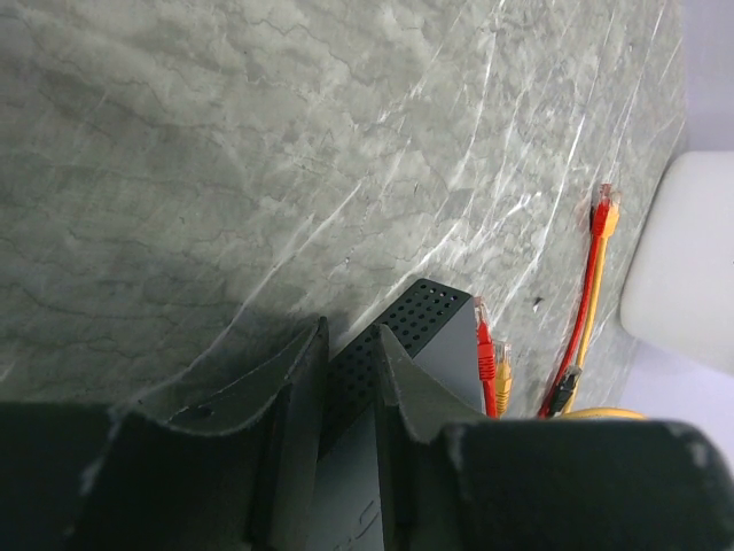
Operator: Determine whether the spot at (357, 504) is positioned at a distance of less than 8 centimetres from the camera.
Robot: no
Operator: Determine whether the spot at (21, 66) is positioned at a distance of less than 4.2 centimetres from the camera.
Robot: no
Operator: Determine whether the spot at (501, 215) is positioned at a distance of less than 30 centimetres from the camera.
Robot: yes
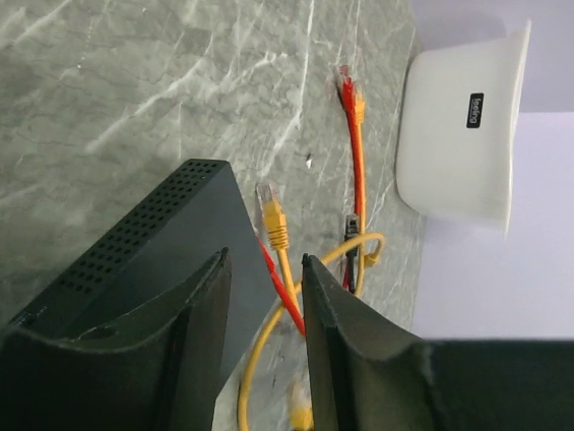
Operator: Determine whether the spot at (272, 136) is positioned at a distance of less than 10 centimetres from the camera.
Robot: no
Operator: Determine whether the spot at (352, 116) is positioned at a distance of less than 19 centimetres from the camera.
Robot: no
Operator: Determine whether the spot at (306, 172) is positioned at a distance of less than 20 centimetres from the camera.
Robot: no
